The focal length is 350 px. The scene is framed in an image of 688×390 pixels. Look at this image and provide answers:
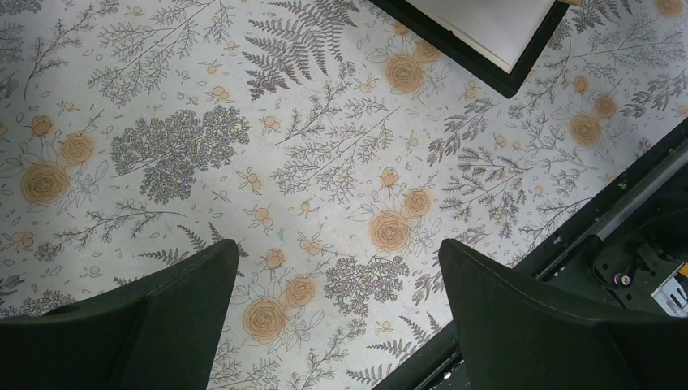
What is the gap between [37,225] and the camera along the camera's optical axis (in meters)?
0.31

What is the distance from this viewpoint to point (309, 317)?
33.0 cm

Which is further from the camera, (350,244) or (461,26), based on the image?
(461,26)

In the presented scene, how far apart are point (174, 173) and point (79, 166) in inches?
3.38

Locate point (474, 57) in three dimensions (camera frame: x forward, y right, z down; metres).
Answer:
(0.381, 0.141, -0.156)

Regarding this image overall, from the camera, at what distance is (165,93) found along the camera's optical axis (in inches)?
13.48

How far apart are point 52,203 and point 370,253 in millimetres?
299

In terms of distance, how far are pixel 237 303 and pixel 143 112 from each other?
20.6cm

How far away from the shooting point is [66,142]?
0.32 m

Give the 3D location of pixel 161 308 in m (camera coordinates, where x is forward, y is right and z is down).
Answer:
(0.086, -0.046, 0.027)

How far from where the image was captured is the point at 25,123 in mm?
322

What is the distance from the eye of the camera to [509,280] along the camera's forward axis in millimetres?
95

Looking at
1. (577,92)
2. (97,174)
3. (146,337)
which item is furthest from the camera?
(577,92)

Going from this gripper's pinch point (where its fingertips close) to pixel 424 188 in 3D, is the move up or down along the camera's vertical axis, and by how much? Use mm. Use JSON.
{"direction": "up", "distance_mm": 30}

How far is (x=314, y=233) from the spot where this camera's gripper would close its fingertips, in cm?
19.5

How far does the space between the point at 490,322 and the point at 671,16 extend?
0.56m

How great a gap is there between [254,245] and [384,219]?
130 millimetres

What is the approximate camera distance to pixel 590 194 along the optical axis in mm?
386

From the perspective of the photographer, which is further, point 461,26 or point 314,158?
point 461,26

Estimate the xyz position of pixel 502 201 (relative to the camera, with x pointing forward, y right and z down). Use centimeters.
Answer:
(37.1, 16.8, 0.3)

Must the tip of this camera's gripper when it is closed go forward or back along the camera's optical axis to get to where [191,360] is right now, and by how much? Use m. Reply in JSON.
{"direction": "back", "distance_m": 0.047}

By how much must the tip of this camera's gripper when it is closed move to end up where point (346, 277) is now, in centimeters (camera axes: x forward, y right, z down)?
(19.0, 0.3, 5.8)

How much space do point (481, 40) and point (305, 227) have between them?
0.933ft

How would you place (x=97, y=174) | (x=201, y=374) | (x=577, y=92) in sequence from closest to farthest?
(x=201, y=374) < (x=97, y=174) < (x=577, y=92)

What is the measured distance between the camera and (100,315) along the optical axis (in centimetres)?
6.6

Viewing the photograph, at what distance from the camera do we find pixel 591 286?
37.0 centimetres

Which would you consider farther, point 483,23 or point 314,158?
point 483,23
